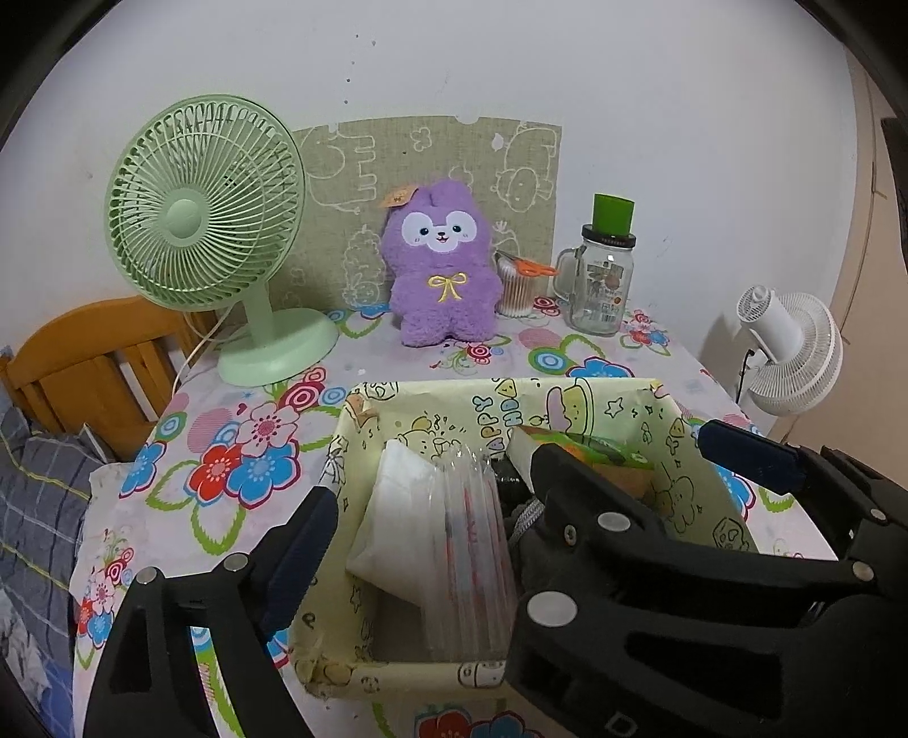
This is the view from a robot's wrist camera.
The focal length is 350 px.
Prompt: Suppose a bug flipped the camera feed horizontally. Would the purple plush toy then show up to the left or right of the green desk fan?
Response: left

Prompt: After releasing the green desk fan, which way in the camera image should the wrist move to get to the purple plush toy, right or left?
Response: right

